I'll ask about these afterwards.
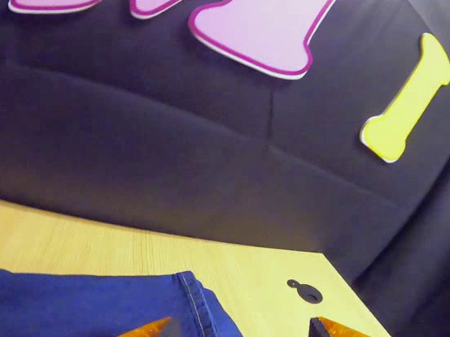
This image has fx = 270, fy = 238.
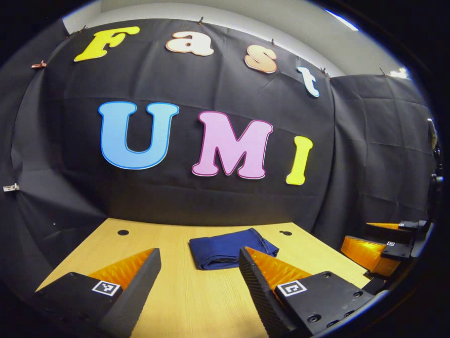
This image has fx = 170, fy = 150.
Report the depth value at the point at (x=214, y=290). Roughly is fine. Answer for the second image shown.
~38 centimetres
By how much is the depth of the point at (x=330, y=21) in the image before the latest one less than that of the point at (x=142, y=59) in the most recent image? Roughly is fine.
25 centimetres
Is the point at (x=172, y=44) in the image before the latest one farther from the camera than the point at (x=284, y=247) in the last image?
no
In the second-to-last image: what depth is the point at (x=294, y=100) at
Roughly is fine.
~32 centimetres
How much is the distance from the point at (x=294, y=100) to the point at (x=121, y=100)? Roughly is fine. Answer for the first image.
~21 centimetres
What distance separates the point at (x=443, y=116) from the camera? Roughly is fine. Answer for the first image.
~41 centimetres
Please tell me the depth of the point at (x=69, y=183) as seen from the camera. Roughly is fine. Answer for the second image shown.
~50 centimetres
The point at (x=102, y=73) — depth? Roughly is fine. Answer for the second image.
~46 centimetres
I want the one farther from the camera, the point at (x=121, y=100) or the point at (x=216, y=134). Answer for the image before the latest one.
the point at (x=216, y=134)
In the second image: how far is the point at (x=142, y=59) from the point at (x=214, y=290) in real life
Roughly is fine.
~108 centimetres
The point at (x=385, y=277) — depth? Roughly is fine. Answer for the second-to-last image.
~61 centimetres
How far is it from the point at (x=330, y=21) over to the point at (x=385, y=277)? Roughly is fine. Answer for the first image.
~77 centimetres
